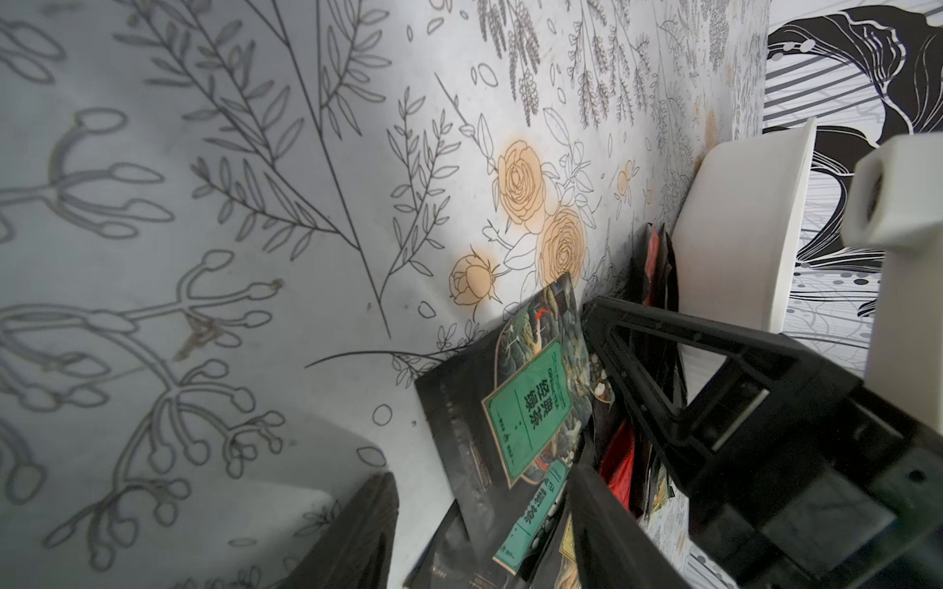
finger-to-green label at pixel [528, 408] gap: 50 millimetres
